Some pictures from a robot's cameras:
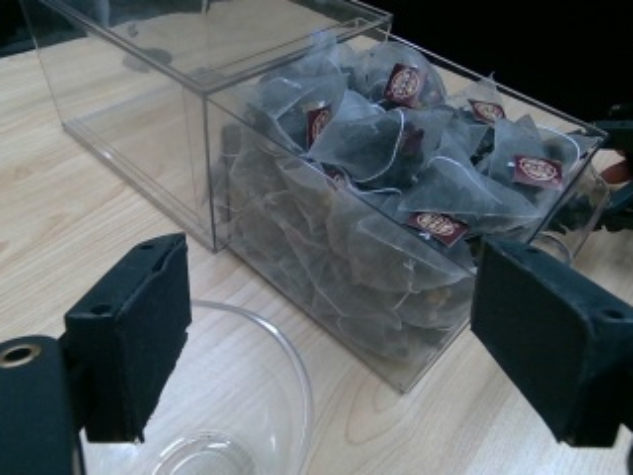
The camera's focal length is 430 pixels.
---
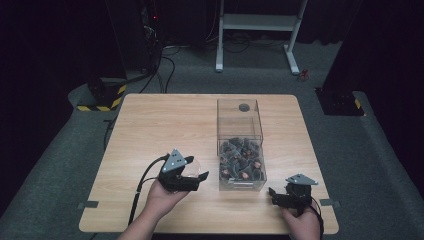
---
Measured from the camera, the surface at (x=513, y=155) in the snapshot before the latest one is 20.5 centimeters away.
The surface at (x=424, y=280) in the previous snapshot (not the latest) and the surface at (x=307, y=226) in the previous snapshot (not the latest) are 6.1 centimeters apart.
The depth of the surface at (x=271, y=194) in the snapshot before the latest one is 20.8 centimeters.
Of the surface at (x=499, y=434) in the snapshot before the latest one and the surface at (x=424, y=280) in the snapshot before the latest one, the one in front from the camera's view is the surface at (x=424, y=280) in the snapshot before the latest one.
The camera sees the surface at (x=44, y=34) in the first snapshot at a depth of 26.3 centimeters.
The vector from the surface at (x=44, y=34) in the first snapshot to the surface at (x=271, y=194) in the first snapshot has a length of 19.6 centimeters.
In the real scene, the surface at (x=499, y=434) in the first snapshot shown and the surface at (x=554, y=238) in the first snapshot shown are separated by 14.7 centimeters, point to point.
